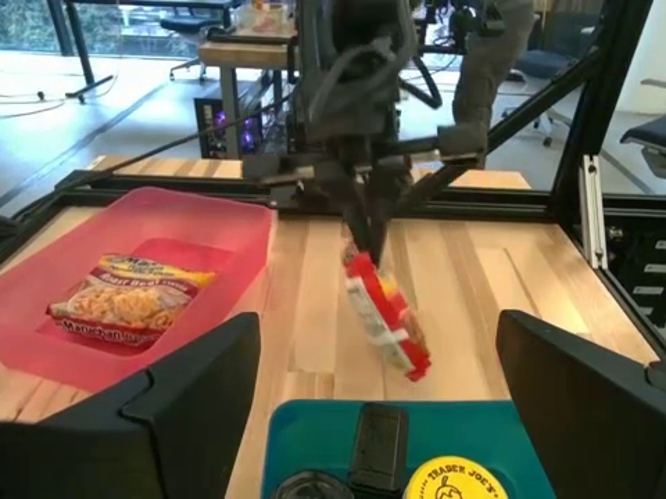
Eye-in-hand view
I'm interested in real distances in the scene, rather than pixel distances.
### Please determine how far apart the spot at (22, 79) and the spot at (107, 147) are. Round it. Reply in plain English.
Roughly 1.9 m in a straight line.

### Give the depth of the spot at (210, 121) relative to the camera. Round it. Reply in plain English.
It's 2.4 m away.

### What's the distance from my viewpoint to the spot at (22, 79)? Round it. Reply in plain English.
4.1 m from the camera.

